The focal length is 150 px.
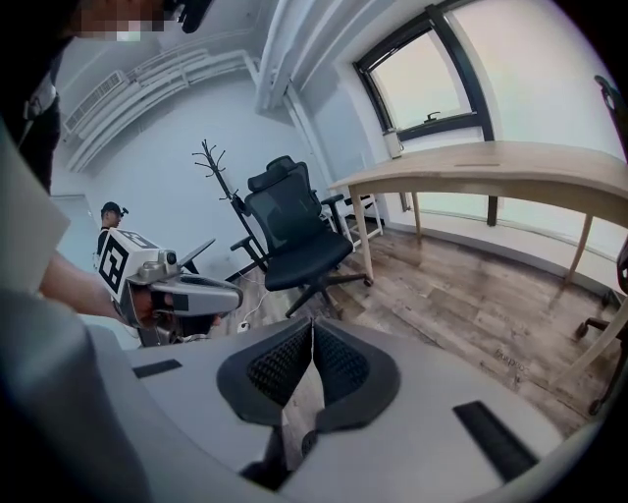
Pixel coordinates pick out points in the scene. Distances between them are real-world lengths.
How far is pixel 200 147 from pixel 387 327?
8.628 feet

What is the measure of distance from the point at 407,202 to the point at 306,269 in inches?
60.31

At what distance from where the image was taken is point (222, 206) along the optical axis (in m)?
1.743

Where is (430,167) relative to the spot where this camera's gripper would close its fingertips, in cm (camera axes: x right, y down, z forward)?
(33.9, -28.4, 22.6)

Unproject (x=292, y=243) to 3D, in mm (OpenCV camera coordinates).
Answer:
(-161, -37, 1114)

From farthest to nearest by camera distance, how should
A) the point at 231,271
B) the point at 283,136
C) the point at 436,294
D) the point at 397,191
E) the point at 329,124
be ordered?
the point at 231,271 > the point at 283,136 > the point at 329,124 > the point at 436,294 > the point at 397,191

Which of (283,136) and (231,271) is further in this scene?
(231,271)

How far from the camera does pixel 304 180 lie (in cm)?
120.5

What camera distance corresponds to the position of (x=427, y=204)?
1326 mm

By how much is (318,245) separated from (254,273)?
1511mm

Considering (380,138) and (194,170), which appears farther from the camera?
(194,170)

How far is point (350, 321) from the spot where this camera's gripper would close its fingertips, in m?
0.888

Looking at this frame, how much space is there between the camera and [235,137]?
1546 millimetres

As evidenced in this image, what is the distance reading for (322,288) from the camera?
1017mm

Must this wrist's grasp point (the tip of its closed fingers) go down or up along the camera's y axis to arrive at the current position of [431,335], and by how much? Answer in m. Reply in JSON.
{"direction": "down", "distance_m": 0.382}

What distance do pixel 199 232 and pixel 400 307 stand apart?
7.613 feet

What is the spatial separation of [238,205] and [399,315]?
5.922 ft

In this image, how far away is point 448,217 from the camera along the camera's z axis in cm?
110.5

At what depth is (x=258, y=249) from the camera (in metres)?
1.924

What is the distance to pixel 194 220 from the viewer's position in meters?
1.638

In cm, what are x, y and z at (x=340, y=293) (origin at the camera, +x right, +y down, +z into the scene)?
(19.8, 34.9, 111.2)

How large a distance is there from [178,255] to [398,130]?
3.026 meters

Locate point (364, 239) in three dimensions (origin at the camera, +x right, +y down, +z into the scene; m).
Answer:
(0.310, -0.055, 0.893)

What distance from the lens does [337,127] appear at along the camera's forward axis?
4.436 feet

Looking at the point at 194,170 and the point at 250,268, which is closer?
the point at 194,170

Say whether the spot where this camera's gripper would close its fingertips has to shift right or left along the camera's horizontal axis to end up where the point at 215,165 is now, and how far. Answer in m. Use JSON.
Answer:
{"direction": "left", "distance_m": 1.152}

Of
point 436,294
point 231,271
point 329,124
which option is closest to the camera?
point 436,294
